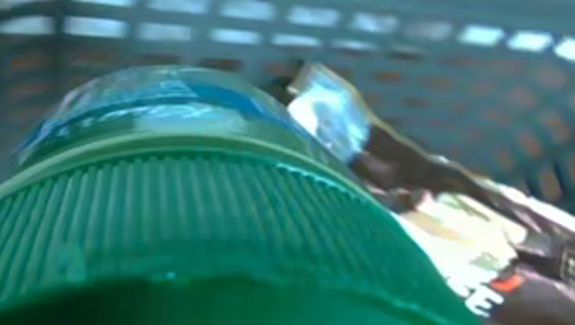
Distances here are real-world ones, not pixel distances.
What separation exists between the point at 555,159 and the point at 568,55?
0.069 meters

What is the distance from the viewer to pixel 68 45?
0.286m

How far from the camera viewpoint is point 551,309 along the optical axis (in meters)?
0.370

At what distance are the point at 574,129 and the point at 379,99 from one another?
124mm

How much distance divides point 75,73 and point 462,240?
0.229m

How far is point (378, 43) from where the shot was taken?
35.7cm

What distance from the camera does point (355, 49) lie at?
0.356m

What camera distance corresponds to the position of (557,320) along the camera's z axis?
1.226 feet

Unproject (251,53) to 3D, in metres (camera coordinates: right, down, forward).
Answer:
(-0.021, -0.058, 0.330)

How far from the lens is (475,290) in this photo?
14.24 inches

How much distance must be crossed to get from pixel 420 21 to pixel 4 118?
23.0 cm

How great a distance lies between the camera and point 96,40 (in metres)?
0.289

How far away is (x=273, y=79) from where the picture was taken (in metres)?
0.353

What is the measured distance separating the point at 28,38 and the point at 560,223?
0.306m

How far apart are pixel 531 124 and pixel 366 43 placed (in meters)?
0.156

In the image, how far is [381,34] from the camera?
1.151 feet

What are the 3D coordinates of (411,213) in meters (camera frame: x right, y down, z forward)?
(0.067, 0.029, 0.347)

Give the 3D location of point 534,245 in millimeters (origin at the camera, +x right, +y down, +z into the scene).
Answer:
(137, 48, 363)
